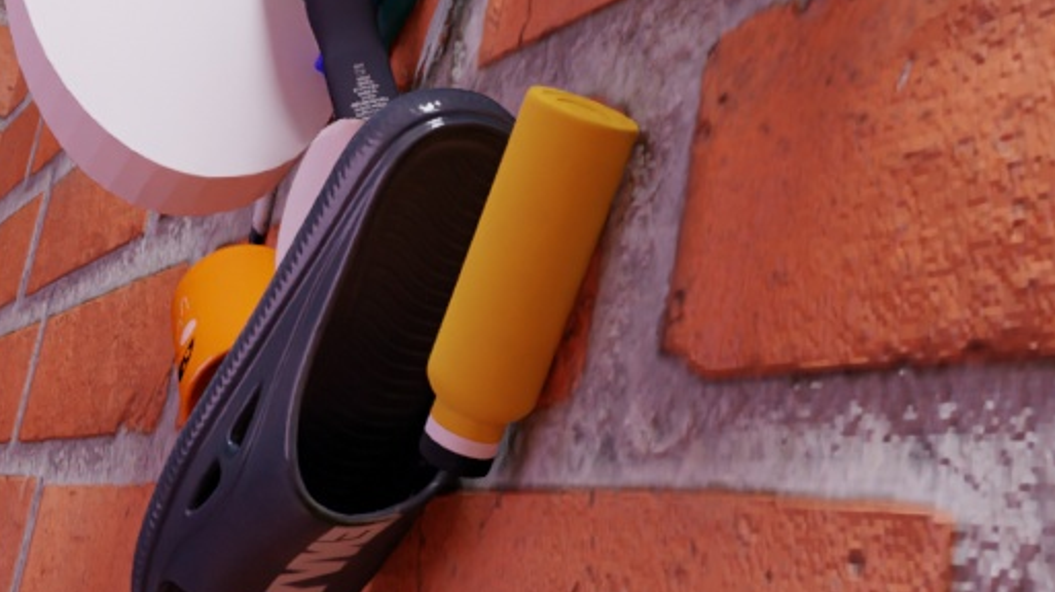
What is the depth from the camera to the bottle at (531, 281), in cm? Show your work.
Opposite edges: (587, 98), (449, 471)
Physical size across the view ≈ 14.7 cm
Apparent size = √((587 - 449)² + (471 - 98)²) = 398 px
Focal length ≈ 1890 px
Distance from the camera = focal length · physical size / apparent size = 1890 · 14.7 / 398 = 69.8 cm
